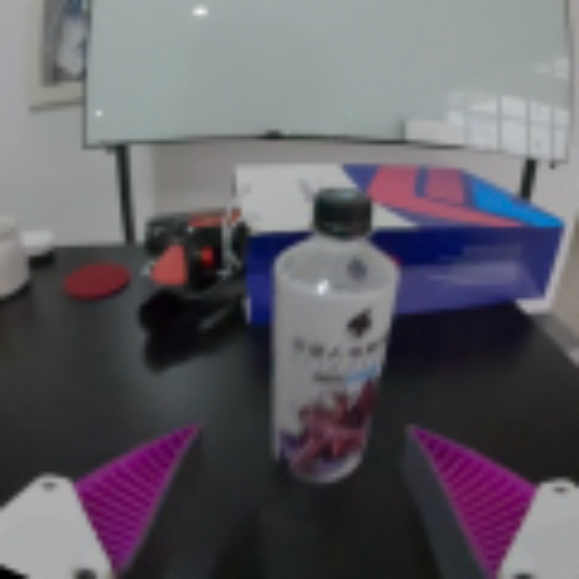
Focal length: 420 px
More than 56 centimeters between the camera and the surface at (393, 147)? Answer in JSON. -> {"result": true}
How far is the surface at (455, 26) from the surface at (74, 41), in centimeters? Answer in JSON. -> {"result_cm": 109}
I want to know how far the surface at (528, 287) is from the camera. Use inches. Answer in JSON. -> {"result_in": 20}
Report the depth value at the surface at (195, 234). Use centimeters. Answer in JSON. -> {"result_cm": 51}
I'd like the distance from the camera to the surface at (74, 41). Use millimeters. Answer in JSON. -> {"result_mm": 1003}
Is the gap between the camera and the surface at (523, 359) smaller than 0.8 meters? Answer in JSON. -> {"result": true}
